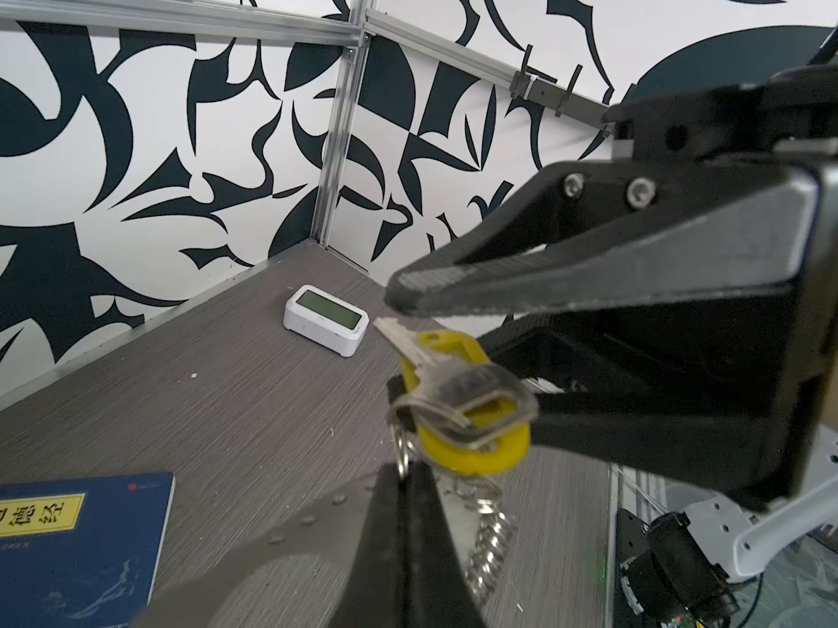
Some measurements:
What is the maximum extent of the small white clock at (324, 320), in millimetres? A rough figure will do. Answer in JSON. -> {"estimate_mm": 142}
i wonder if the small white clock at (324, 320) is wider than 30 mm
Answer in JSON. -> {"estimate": true}
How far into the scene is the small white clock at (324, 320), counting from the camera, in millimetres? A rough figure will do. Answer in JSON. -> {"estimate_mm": 650}
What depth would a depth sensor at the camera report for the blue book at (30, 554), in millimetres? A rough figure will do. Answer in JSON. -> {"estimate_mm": 354}
